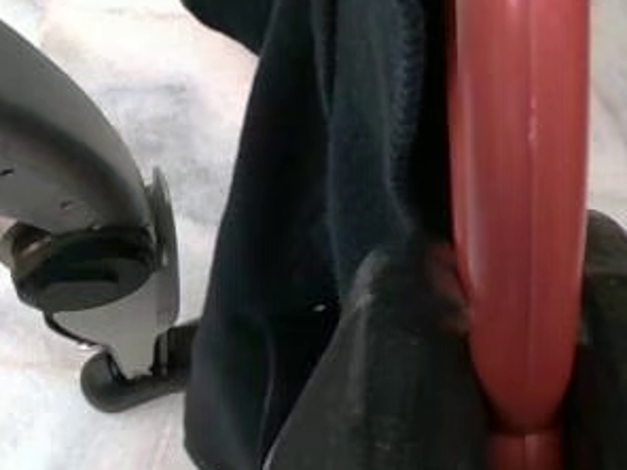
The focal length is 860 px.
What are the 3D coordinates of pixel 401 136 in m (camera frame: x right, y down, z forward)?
(0.009, -0.010, 0.088)

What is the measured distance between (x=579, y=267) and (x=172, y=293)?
53.9cm

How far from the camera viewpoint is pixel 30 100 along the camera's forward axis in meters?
0.398

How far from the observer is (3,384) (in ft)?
2.910

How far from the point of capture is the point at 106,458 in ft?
2.787

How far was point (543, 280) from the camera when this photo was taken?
5.9 cm

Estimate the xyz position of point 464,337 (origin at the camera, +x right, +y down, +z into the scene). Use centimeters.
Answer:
(1.1, 0.8, 6.4)

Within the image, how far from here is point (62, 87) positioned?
427 millimetres

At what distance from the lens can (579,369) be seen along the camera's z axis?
0.201 ft

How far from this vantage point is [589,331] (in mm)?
63

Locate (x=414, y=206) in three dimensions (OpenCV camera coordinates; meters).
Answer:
(0.011, -0.003, 0.091)

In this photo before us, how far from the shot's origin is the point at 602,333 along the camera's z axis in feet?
0.205

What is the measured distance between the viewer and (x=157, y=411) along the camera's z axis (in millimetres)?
865
